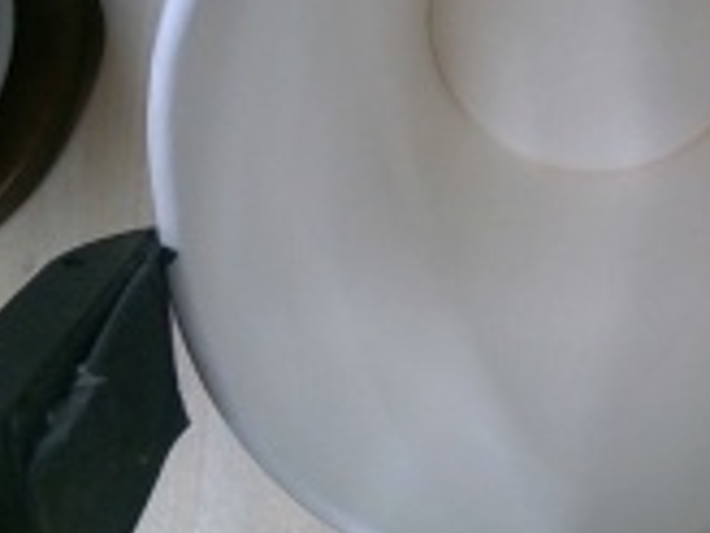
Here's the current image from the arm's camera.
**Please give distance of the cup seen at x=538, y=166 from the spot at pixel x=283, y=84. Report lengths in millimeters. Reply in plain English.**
Straight-line distance, the cup seen at x=538, y=166 to the spot at pixel x=283, y=84: 38 mm.

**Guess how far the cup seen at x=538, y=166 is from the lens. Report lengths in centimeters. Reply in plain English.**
The camera is separated from the cup seen at x=538, y=166 by 11 cm.

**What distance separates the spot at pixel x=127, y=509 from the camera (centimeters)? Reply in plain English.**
Relative to the camera, the spot at pixel x=127, y=509 sits at a depth of 8 cm.

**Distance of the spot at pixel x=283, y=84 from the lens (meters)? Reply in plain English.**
The spot at pixel x=283, y=84 has a depth from the camera of 0.09 m.

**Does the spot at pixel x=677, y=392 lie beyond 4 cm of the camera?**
Yes.

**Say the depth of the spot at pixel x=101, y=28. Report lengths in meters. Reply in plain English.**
From the lens, the spot at pixel x=101, y=28 is about 0.21 m away.

